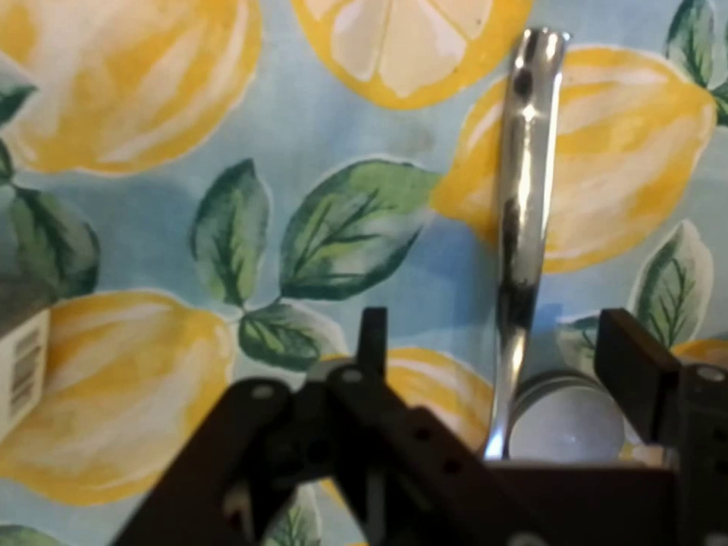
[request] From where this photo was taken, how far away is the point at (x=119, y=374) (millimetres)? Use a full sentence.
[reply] The z-distance from the camera to the point at (x=119, y=374) is 177 millimetres.
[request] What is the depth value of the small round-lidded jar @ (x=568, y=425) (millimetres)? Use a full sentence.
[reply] The small round-lidded jar @ (x=568, y=425) is at a depth of 187 millimetres.
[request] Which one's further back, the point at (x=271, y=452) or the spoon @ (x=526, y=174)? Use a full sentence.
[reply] Of the point at (x=271, y=452) and the spoon @ (x=526, y=174), the more distant from the viewpoint is the spoon @ (x=526, y=174).
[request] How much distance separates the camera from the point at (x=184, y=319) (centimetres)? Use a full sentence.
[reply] Along the camera's viewing axis, the point at (x=184, y=319) is 17.4 centimetres out.
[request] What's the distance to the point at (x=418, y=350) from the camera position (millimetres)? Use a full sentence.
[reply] Seen from the camera, the point at (x=418, y=350) lies at a depth of 184 millimetres.
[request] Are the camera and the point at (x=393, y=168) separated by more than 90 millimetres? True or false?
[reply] true
